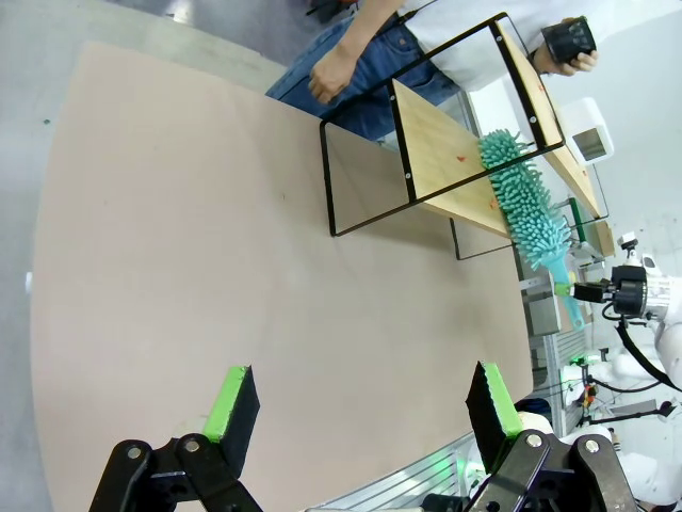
From the lens, the surface at [412, 395] is about 2.1 feet away.
Measured from the camera, the surface at [591, 314] is 8.3 feet away.
Weighing the surface at [236, 35] against the surface at [616, 172] for camera distance, the nearer is the surface at [236, 35].
In the comparison between the surface at [436, 123] and the surface at [573, 84], the closer to the camera is the surface at [436, 123].
From where the picture was taken, the surface at [308, 476] is about 1.5 feet away.
